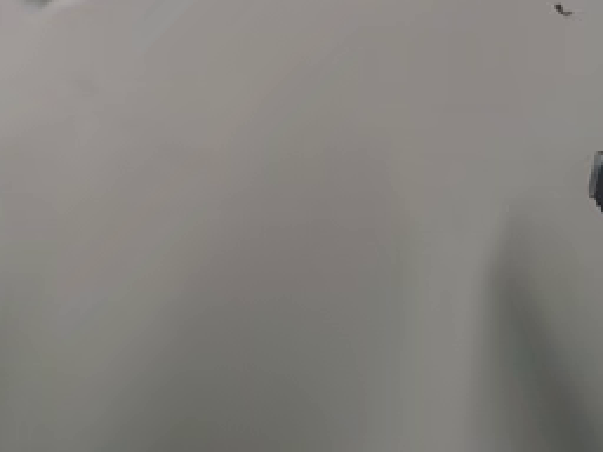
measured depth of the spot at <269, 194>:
0.126 meters
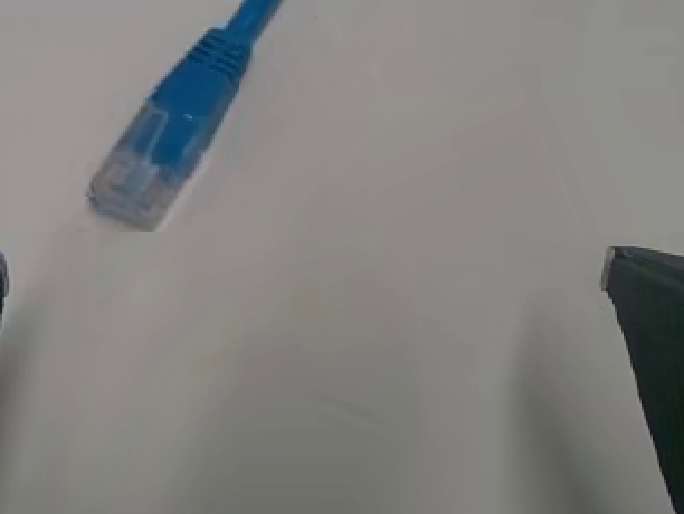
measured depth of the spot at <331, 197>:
0.143 meters
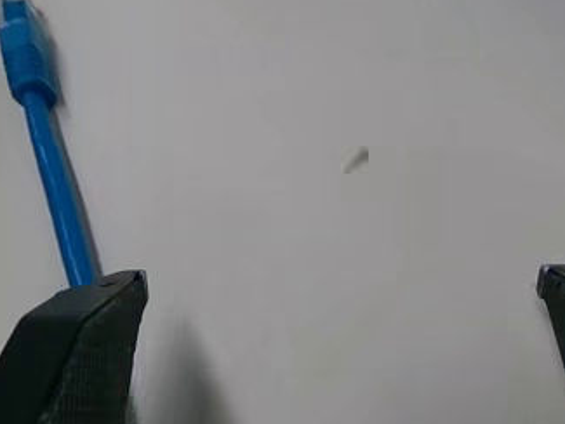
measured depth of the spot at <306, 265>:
0.126 meters
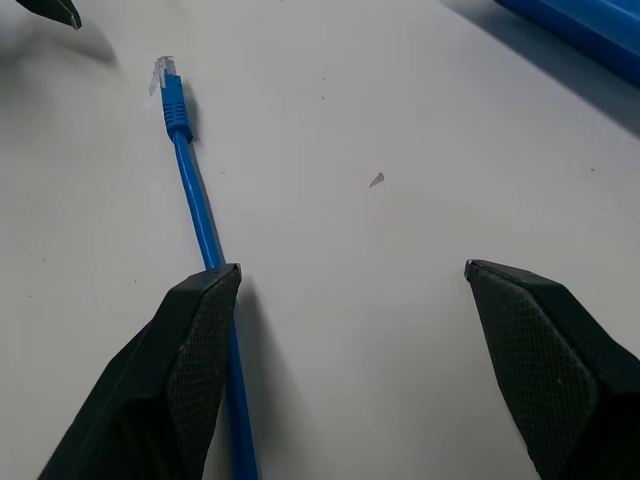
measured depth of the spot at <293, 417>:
0.090 meters
